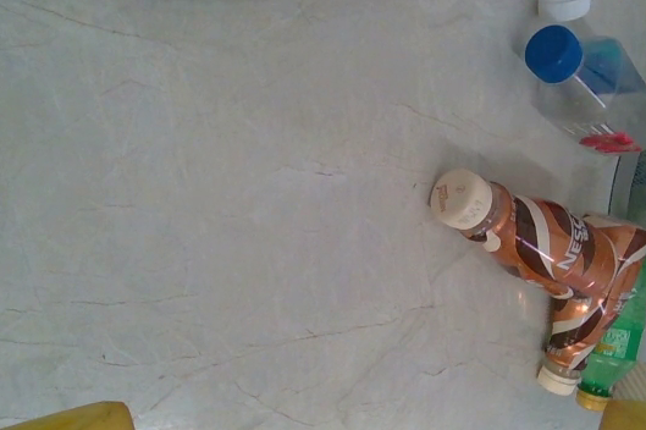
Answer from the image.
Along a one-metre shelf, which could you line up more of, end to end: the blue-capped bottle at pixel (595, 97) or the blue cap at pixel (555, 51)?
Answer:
the blue cap
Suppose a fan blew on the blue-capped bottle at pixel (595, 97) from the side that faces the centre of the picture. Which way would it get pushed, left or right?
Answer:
right
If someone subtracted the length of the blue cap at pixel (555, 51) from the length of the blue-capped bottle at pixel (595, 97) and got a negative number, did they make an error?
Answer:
yes
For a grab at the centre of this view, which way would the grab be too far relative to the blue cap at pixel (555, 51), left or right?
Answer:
left
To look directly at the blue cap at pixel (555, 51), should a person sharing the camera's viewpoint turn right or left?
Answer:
right
